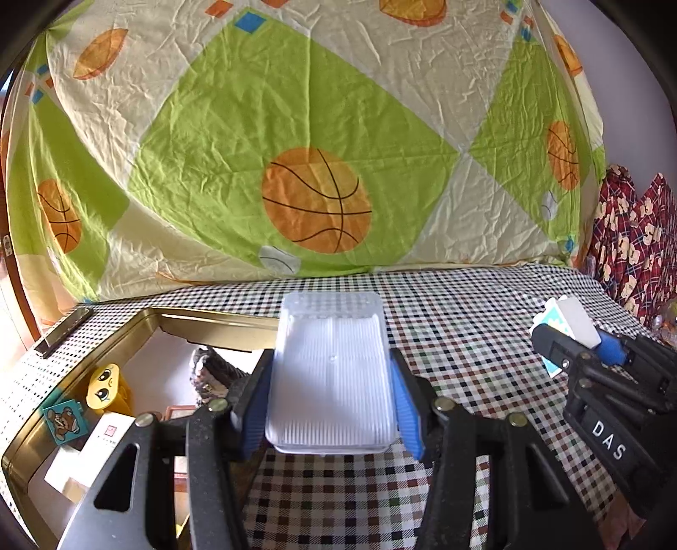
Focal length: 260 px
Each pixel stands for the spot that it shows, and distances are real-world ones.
If I drew a straight line from pixel [179, 196] to pixel [256, 294], how long would it be? Answer in a sentence.
=> The distance is about 19.5 centimetres.
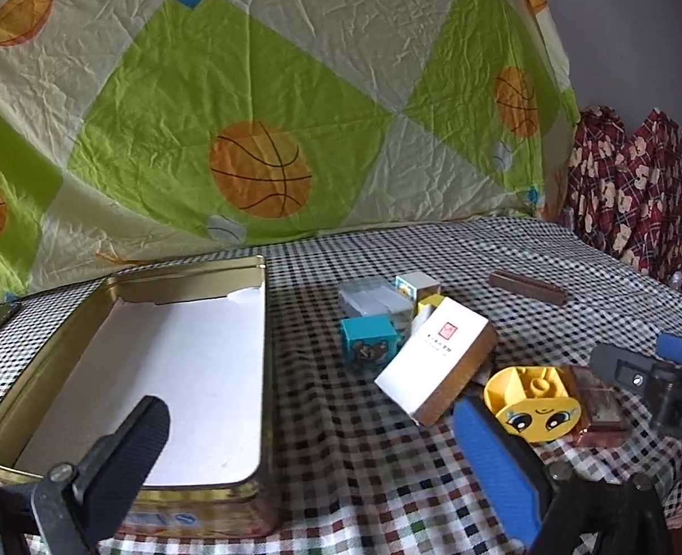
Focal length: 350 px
If I drew a straight line from pixel [246, 310] to pixel [402, 184], how long would it be? Answer in a sentence.
=> The distance is about 37.3 centimetres.
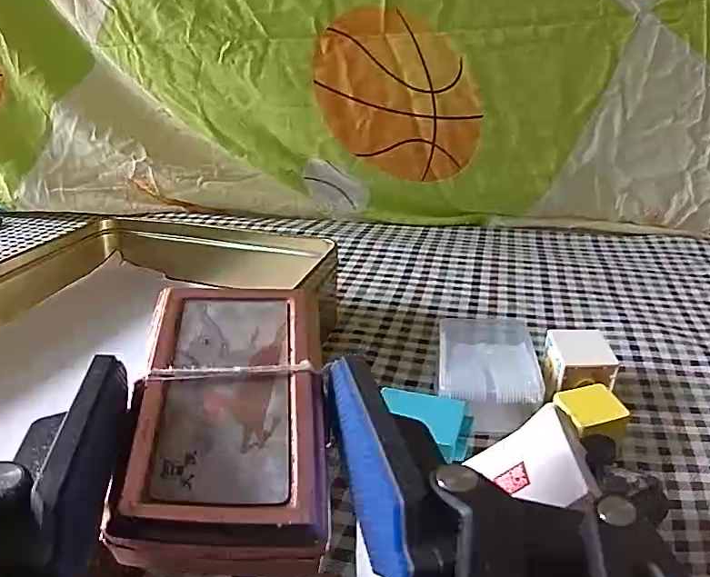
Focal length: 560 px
If I drew a straight line from pixel [329, 92] to pixel [25, 362], how long would it be? Answer in a sentence.
=> The distance is about 34.5 centimetres.
